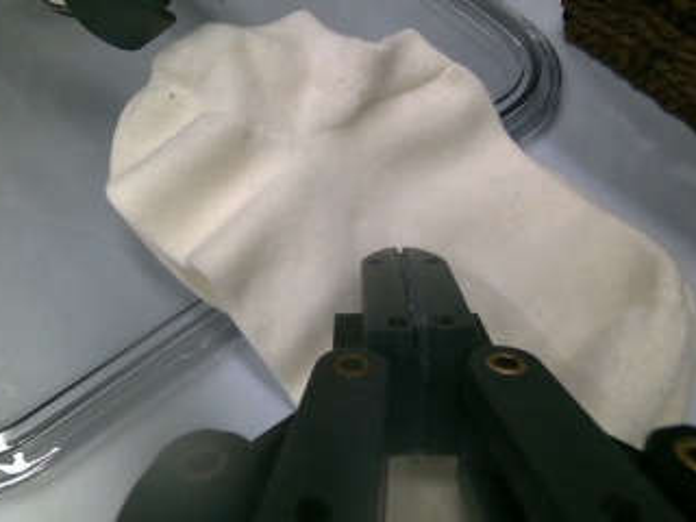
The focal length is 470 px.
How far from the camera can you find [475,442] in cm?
6.5

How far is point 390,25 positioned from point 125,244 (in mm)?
109

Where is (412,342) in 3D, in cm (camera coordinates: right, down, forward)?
(0.9, 1.2, 6.9)

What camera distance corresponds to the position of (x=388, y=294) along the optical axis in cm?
7.8

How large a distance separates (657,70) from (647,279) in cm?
7.6

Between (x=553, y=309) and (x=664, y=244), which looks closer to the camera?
(x=553, y=309)

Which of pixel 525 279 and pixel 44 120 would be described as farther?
pixel 44 120

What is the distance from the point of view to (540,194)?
0.325ft

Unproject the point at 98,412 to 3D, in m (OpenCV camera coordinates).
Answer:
(-0.057, 0.034, 0.108)

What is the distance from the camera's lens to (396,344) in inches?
2.73

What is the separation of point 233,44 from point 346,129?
29mm

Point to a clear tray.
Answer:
(7, 327)

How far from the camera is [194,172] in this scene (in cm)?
9.1

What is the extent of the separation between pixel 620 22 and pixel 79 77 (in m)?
0.167

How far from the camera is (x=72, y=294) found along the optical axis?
0.401 ft

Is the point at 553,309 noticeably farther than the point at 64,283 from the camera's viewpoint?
No

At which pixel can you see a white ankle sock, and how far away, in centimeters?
(353, 172), 9.7 centimeters

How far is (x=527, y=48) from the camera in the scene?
5.73 inches

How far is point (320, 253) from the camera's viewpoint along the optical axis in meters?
0.093
